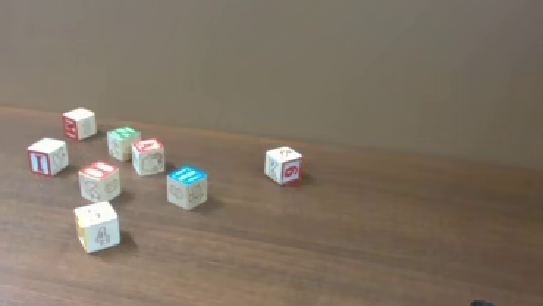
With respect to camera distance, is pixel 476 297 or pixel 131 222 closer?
pixel 476 297

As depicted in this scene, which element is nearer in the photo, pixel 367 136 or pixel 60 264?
pixel 60 264

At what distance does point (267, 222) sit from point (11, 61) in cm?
47.0

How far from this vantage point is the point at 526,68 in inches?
22.14

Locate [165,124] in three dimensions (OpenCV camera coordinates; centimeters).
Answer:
(-15.0, -4.0, 65.7)

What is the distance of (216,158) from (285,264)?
0.207 metres

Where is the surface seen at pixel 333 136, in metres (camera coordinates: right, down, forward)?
(0.080, -0.022, 0.636)

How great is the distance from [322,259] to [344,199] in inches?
4.31

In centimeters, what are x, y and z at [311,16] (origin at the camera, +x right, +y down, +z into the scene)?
(4.7, -16.3, 57.4)

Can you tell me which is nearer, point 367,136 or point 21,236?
point 21,236

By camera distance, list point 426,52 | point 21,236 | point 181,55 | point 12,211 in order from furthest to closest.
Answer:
point 181,55
point 426,52
point 12,211
point 21,236

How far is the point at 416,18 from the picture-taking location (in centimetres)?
55.7

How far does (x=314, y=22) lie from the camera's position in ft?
1.890

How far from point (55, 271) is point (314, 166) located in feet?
1.023

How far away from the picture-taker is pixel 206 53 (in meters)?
0.613

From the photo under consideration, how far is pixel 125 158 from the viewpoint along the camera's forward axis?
553 mm

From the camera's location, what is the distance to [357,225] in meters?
0.465

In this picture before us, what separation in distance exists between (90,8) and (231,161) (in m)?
0.279

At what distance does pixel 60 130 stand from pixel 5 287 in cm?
31.2

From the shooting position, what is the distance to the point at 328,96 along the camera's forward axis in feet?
2.012

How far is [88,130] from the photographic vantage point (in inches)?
23.87

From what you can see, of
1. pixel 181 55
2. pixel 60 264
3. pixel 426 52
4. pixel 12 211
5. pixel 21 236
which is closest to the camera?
pixel 60 264

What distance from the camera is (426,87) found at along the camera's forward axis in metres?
0.590
